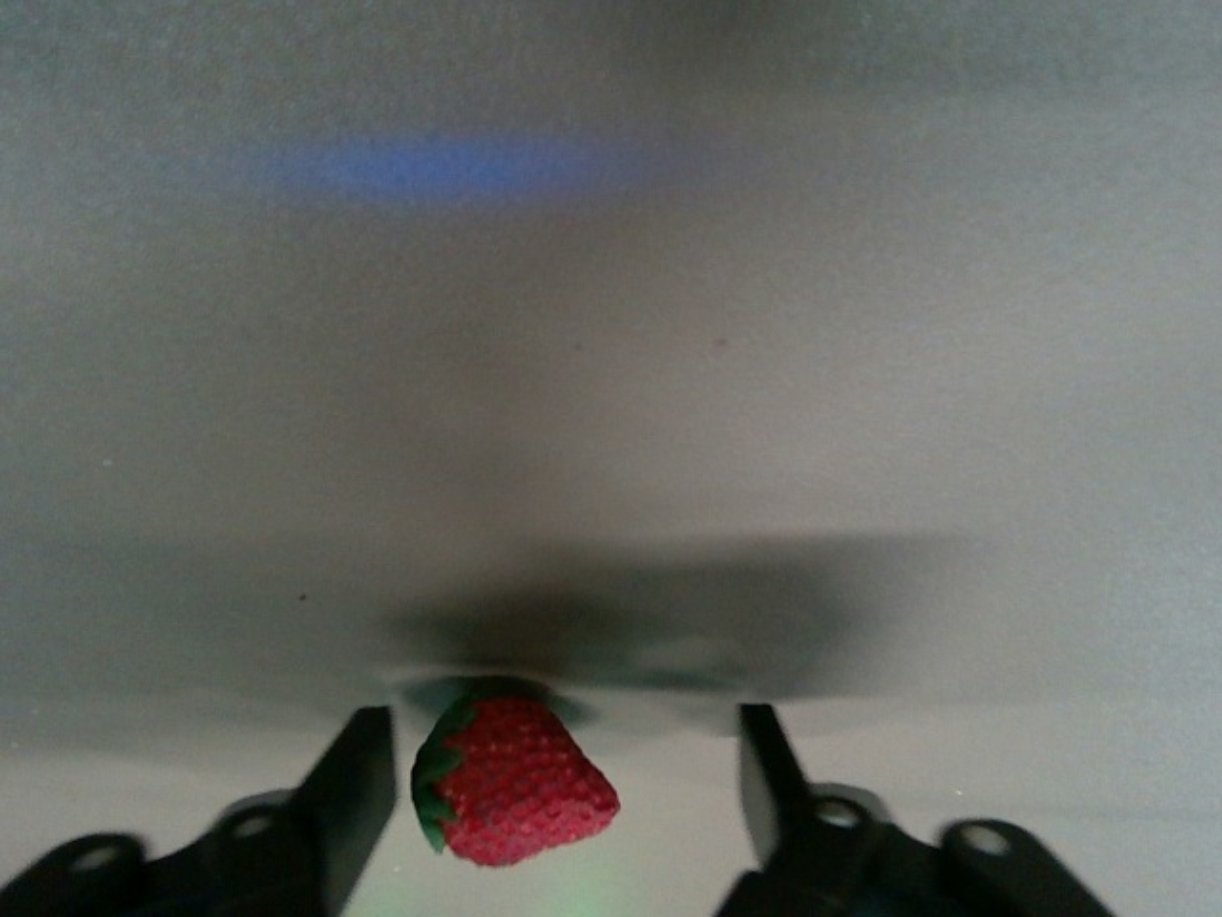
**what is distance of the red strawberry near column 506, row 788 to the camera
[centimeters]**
13.8

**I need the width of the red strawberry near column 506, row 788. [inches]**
1.3

